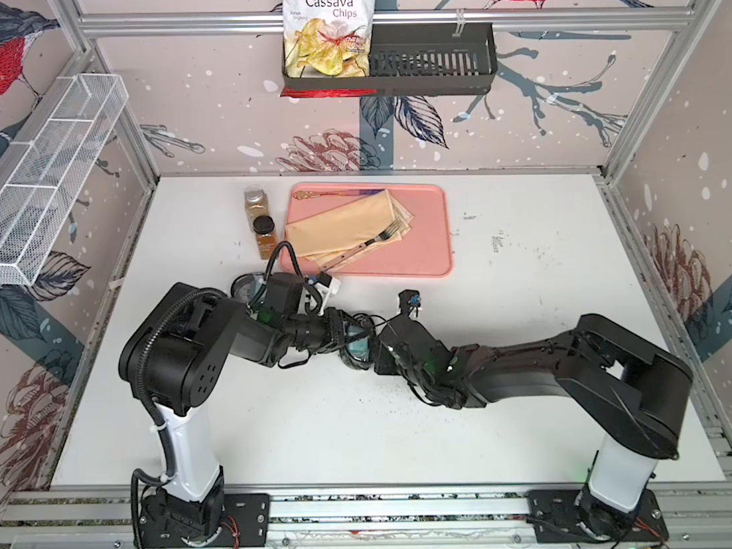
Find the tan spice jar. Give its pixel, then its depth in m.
(255, 201), 1.048 m
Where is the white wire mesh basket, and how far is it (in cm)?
(79, 112), 91.0 cm
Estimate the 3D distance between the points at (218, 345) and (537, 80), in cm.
90.5
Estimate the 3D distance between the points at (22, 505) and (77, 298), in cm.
35.9
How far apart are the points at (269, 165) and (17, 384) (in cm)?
69.8
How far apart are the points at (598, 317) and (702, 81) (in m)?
0.80
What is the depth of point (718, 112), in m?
0.88
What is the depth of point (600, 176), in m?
1.25
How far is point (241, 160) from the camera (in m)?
1.24
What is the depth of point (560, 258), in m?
1.07
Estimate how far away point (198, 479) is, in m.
0.62
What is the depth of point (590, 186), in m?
1.21
